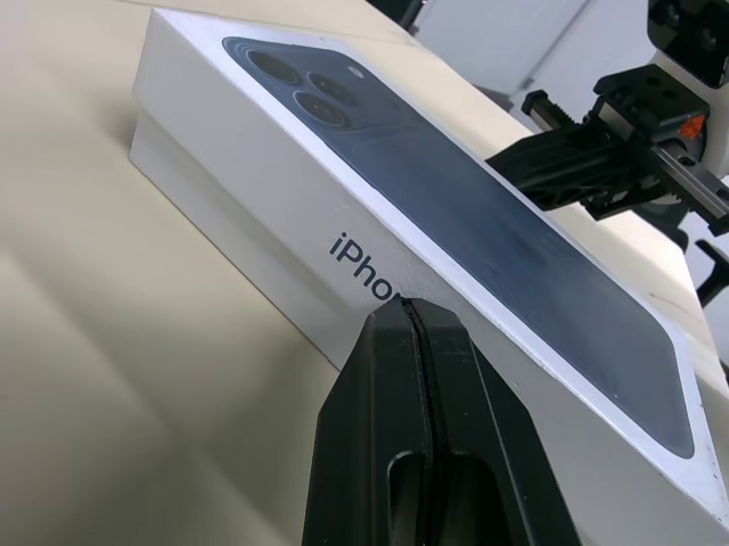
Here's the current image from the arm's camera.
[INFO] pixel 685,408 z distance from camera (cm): 12
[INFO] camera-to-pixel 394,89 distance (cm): 19
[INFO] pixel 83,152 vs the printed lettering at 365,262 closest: printed lettering at 365,262
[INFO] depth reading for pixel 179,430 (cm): 9
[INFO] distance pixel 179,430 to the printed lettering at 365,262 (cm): 5
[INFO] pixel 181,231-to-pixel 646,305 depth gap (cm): 3
